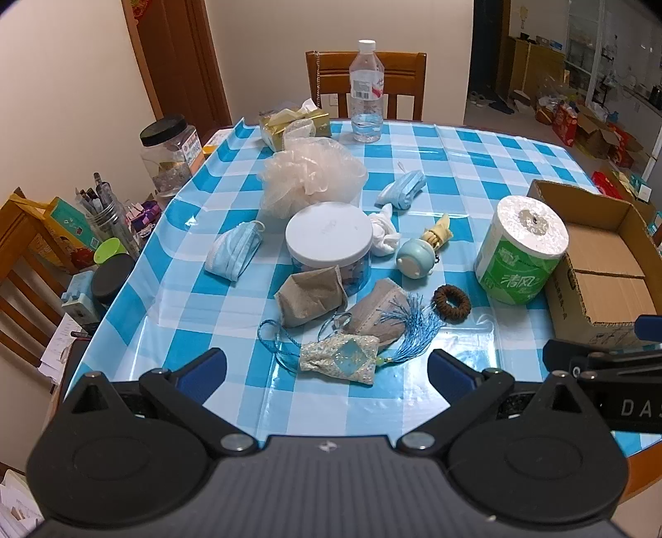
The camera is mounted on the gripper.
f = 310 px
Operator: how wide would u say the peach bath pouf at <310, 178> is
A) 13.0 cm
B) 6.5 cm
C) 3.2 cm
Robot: A)
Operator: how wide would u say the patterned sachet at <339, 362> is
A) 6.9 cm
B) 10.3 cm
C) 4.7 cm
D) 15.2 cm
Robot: C)
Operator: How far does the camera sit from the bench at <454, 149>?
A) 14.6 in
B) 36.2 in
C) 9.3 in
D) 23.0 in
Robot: D)
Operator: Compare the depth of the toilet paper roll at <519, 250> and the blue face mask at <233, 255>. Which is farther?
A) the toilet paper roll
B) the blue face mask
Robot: B)
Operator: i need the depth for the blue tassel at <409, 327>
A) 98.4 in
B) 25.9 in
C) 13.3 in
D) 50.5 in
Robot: C)
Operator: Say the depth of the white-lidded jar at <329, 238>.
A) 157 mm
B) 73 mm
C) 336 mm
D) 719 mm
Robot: C)
